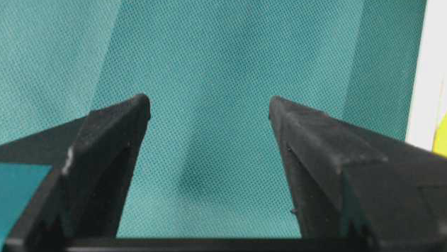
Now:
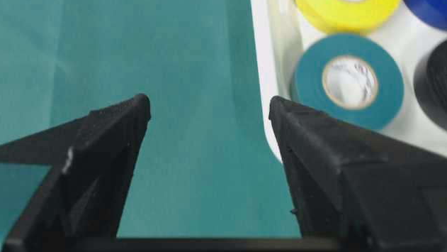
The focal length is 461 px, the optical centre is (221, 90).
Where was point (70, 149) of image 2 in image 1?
on the gripper
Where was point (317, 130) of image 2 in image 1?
on the gripper
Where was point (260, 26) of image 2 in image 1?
hidden
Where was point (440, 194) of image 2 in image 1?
on the gripper
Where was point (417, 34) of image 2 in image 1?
out of view
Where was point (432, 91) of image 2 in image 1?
out of view
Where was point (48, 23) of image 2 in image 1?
[76, 94]
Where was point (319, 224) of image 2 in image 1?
on the gripper
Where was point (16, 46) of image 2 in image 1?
[18, 123]
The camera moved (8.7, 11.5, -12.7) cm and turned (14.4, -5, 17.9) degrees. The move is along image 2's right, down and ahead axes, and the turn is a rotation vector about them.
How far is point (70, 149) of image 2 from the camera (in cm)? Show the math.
Same point in image 1: it moves with the camera, so can't triangulate
Depth by eye ≈ 9.4 cm
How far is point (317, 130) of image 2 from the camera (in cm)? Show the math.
Same point in image 1: it moves with the camera, so can't triangulate
Depth by eye ≈ 11.3 cm
